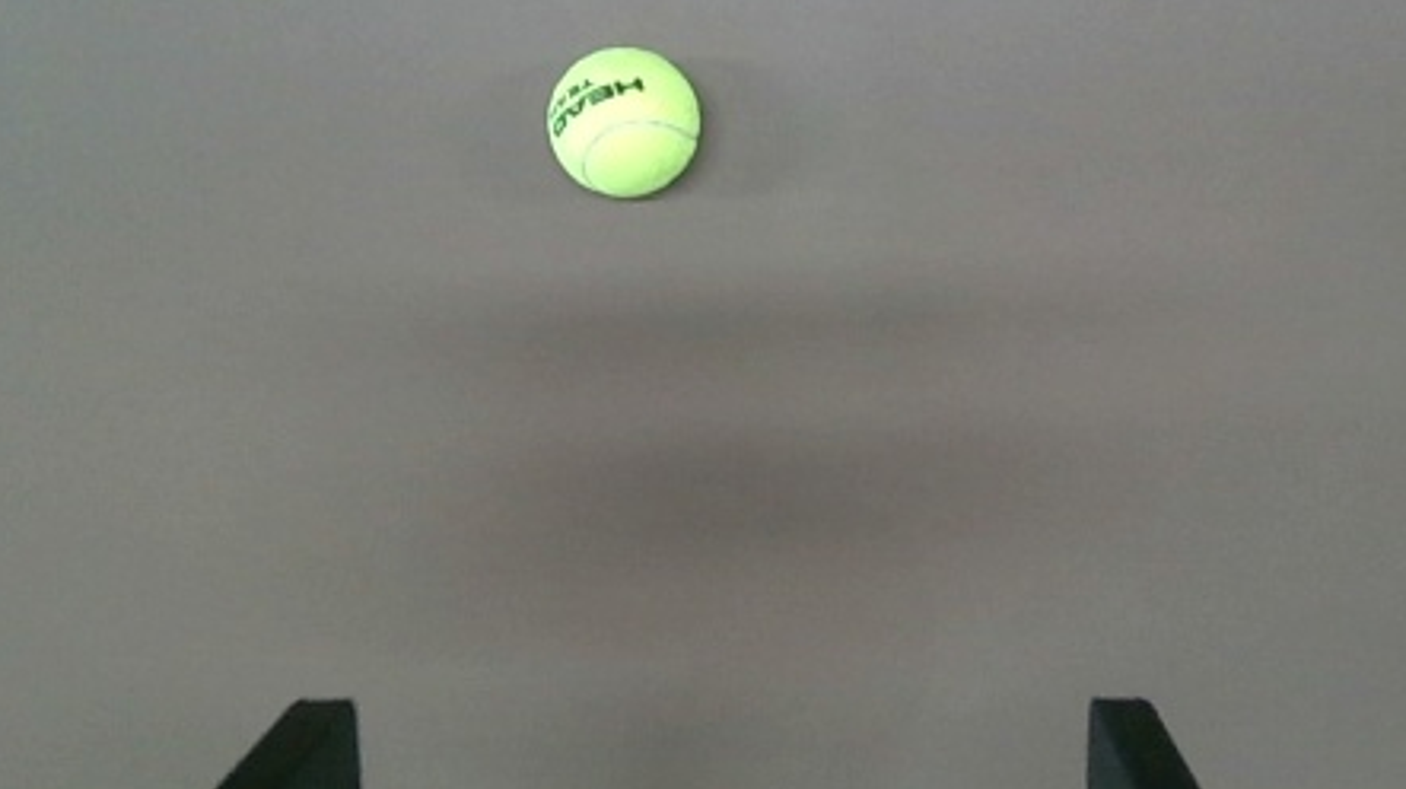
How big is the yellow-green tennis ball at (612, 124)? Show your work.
Real span ≈ 6.6 cm
Endpoints: (548, 124), (701, 124)
Apparent span = 701 - 548 = 153 px
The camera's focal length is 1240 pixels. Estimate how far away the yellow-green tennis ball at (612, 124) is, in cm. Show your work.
Depth = focal length × real span / apparent span = 1240 × 6.6 / 153 = 53.5 cm
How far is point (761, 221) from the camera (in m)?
0.591
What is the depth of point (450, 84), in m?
0.578
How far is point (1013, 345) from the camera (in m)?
0.604
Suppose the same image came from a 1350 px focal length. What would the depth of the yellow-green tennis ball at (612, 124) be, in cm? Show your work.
Depth = focal length × real span / apparent span = 1350 × 6.6 / 153 = 58.2 cm
